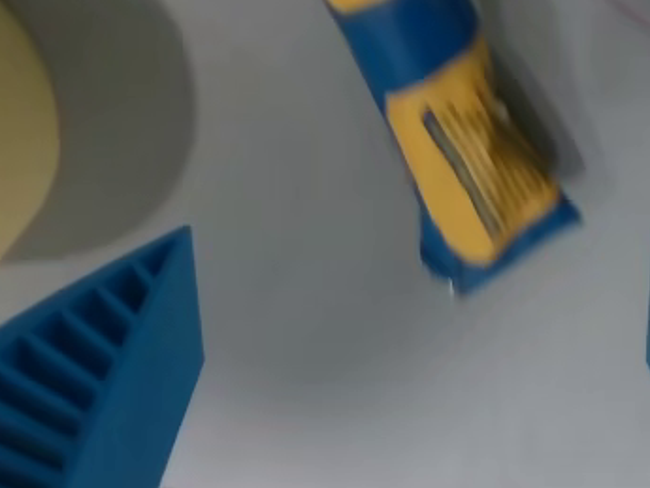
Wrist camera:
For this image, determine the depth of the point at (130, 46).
0.30 meters

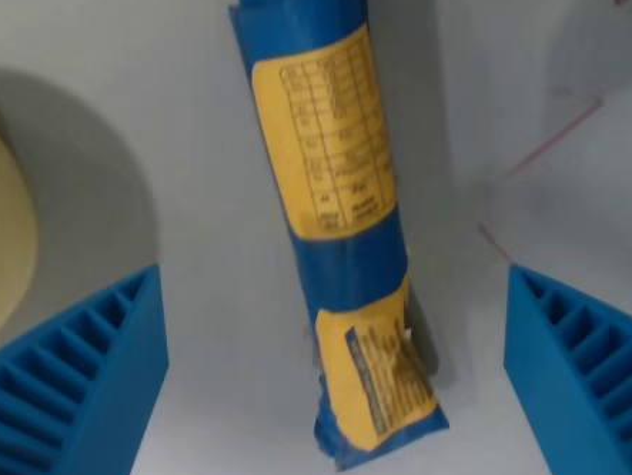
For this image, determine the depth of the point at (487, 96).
0.25 meters

